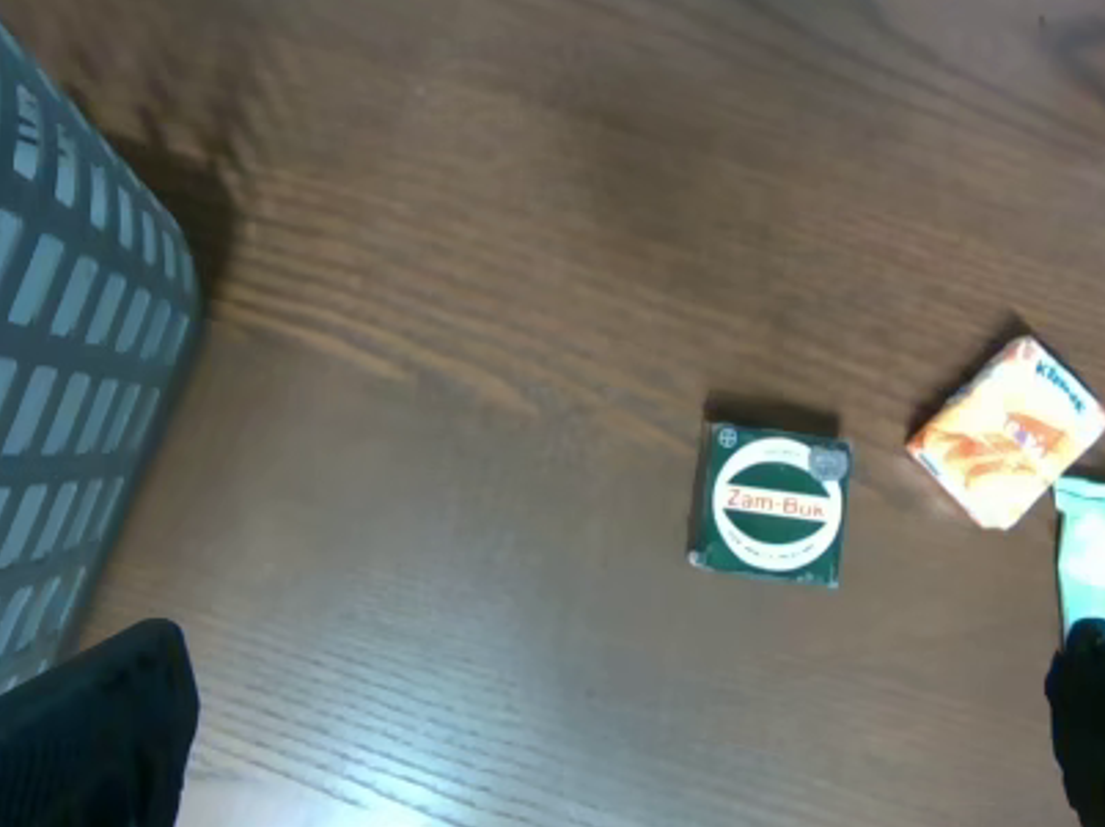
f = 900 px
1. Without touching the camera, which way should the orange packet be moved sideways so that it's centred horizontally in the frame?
Left
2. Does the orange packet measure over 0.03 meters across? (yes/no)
Yes
